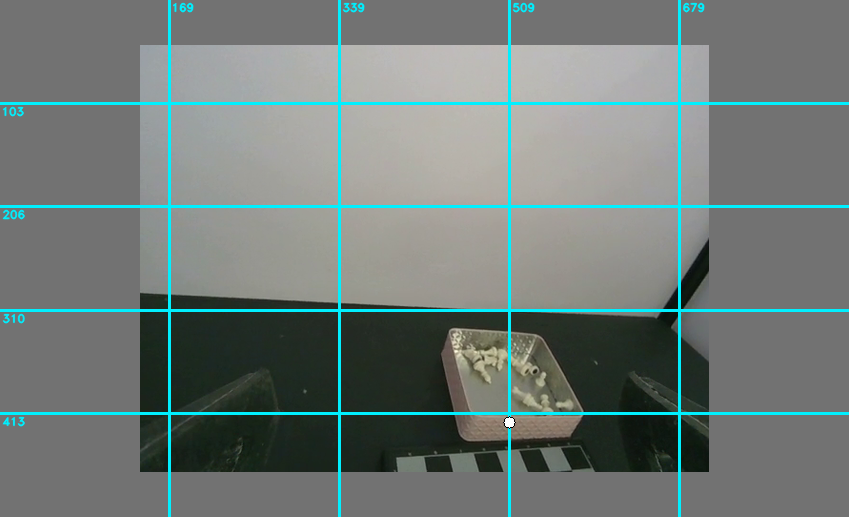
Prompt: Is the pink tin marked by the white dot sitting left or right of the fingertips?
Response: right

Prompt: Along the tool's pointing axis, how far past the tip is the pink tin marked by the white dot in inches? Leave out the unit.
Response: 10.9

